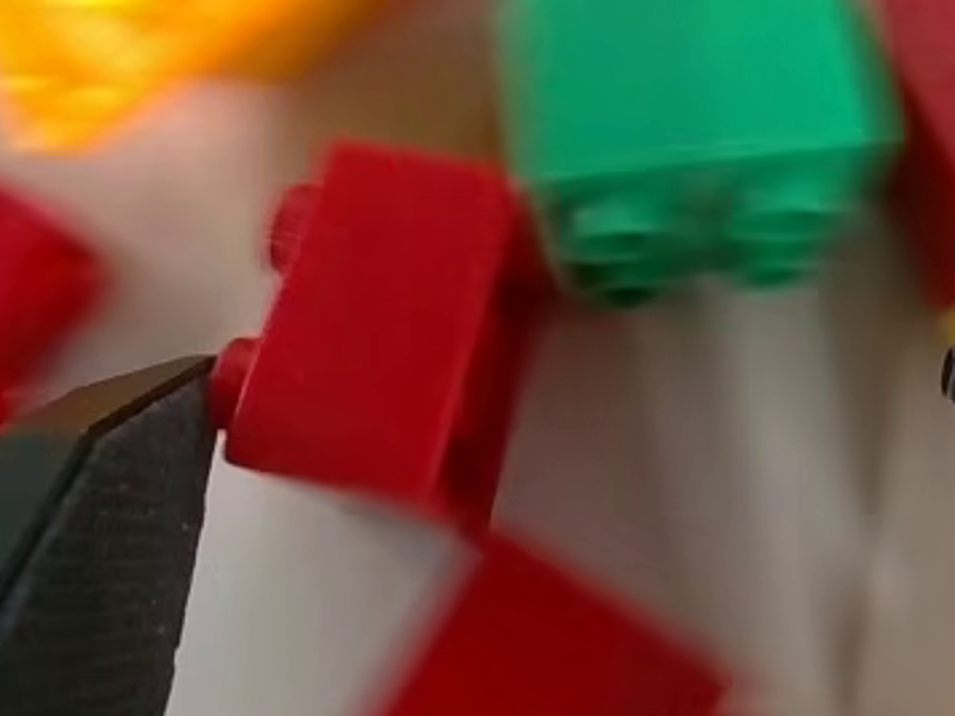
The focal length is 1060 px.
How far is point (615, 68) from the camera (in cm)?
9.4
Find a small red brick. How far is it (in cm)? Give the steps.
Pixel: (376, 331)
Endpoints: (352, 488), (449, 158)
Size in the image = √((449 - 352)² + (488 - 158)²) = 344 px
Real size ≈ 3.1 cm
Distance from the camera = focal length · real size / size in the image = 1060 · 3.1 / 344 = 9.6 cm
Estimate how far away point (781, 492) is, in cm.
11.5
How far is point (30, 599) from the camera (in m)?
0.065
